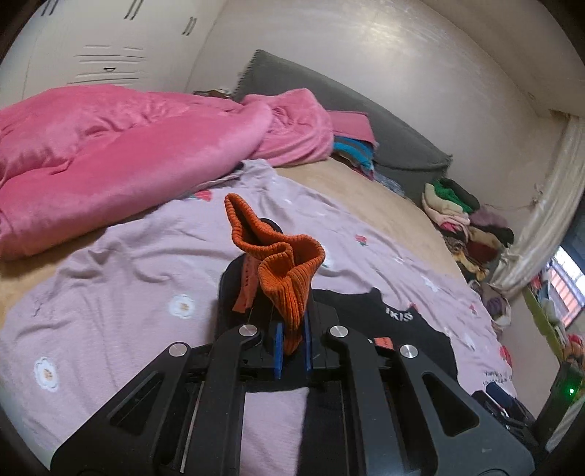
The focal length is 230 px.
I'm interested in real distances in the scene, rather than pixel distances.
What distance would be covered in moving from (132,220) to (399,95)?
7.786 feet

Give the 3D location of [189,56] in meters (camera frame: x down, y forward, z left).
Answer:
(-1.934, 1.704, 1.122)

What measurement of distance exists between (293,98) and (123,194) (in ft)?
4.192

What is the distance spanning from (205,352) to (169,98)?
89.6cm

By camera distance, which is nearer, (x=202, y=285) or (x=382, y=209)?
(x=202, y=285)

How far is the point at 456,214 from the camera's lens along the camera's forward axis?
147.8 centimetres

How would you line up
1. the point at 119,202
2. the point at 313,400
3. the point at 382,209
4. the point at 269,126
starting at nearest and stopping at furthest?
the point at 313,400
the point at 119,202
the point at 269,126
the point at 382,209

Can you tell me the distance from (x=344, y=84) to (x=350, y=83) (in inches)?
2.06

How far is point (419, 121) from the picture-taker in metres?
1.807

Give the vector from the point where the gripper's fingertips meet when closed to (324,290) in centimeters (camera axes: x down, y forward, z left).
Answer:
(6.2, 23.9, -5.5)

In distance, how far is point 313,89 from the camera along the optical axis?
1.723 meters

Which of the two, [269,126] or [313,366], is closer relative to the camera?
[313,366]

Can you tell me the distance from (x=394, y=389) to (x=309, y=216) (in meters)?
0.546

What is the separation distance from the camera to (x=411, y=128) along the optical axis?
6.005 ft

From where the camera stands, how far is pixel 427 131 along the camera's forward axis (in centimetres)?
182.7

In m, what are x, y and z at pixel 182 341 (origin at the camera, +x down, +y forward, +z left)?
(0.126, 0.218, 0.127)

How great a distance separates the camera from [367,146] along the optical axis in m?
1.583

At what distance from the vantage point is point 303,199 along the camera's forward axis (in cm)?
68.5

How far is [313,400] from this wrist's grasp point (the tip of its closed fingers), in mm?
192

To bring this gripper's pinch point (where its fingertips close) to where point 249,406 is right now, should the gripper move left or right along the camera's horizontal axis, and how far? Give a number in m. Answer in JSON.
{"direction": "left", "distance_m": 0.046}

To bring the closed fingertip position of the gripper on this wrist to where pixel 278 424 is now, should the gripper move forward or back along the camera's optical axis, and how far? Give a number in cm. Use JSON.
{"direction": "forward", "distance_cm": 4.7}

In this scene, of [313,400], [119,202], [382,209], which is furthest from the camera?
[382,209]

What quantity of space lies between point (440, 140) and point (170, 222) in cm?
247.8

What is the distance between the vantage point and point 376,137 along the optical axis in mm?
1811

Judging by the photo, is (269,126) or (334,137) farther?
(334,137)

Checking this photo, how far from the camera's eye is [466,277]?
151.0 cm

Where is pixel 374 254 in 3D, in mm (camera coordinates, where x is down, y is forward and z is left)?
(62, 616, -237)
